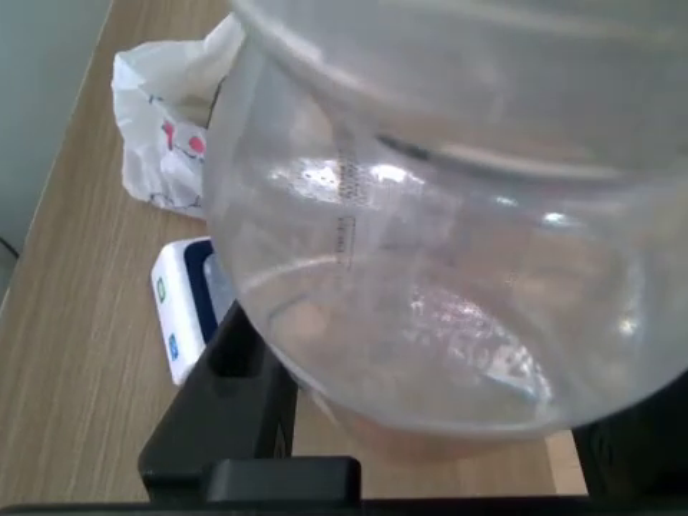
Who is nearer to the camera, the surface at 65,383 or the surface at 76,171? surface at 65,383
Quick one: the surface at 0,381 or the surface at 169,232, which is farther out from the camera? surface at 169,232
Estimate depth: the surface at 121,185. Measure in inches. Number only. 16.0
Does the gap between the lens and the surface at 105,162 exceed 12 inches? Yes
